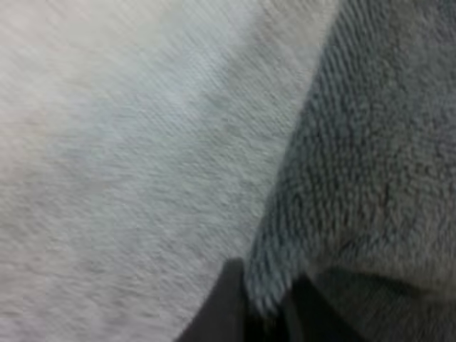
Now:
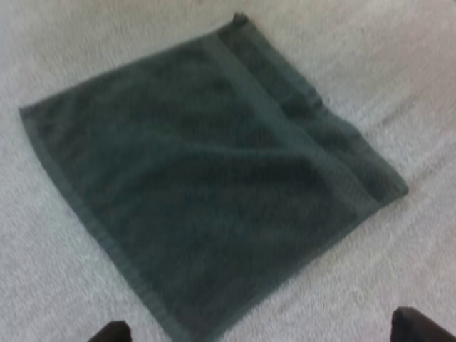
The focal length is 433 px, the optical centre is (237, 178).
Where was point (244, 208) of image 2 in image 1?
out of view
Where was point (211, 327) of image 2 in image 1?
out of view
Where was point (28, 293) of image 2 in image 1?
out of view
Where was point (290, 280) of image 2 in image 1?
out of view
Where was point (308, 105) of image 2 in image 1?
out of view
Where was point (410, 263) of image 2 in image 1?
out of view
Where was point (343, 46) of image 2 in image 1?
out of view
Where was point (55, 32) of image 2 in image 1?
out of view
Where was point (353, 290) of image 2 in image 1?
out of view
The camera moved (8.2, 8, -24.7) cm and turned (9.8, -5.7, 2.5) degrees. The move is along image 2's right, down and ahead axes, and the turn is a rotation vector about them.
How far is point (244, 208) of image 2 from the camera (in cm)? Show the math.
In image 1: out of view, so can't triangulate
Depth by eye ≈ 41.3 cm
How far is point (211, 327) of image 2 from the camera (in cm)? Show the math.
In image 1: out of view, so can't triangulate
Depth by eye ≈ 36.3 cm
